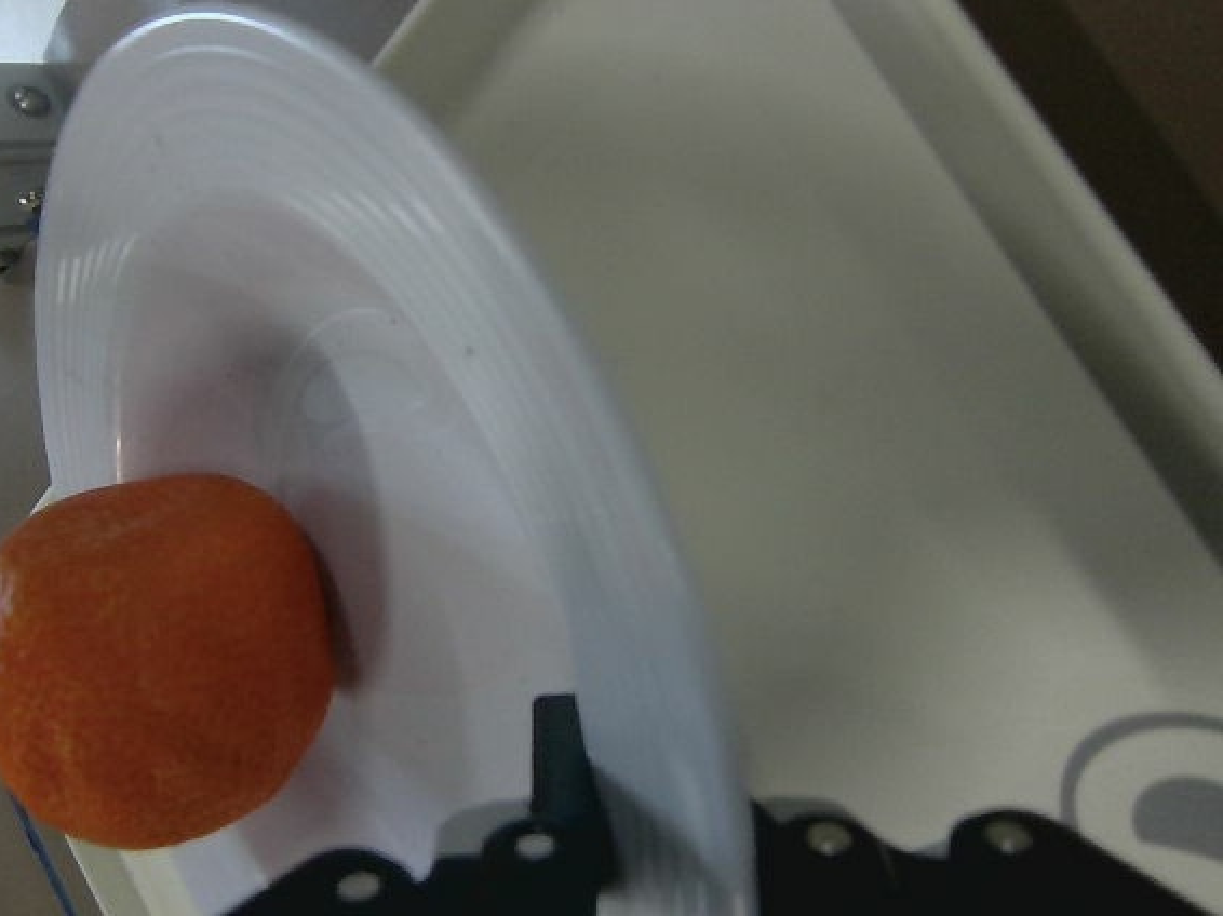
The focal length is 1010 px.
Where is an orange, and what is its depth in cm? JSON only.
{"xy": [154, 668], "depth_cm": 17.7}
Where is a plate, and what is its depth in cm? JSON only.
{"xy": [288, 301], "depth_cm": 18.5}
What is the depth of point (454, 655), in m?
0.195
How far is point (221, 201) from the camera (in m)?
0.167
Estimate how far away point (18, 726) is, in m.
0.174
